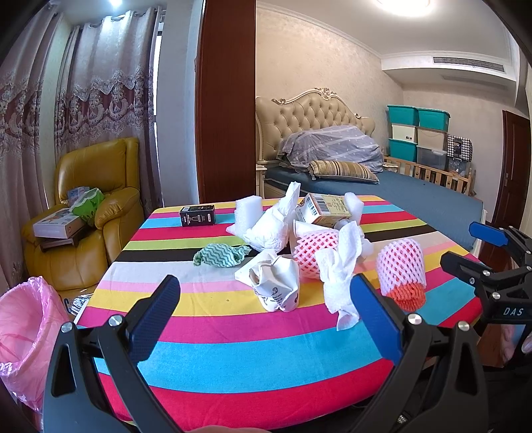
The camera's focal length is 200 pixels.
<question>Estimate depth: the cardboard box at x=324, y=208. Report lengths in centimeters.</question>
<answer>35.1 cm</answer>
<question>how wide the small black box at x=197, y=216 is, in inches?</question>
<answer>1.9 in</answer>
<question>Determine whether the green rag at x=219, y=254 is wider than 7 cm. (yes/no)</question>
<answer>no</answer>
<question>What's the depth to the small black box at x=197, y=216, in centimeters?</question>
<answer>46.1 cm</answer>
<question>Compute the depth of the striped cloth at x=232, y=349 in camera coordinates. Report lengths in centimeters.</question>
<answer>18.7 cm</answer>
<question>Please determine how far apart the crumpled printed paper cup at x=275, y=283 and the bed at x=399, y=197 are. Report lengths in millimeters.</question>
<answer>1262 mm</answer>
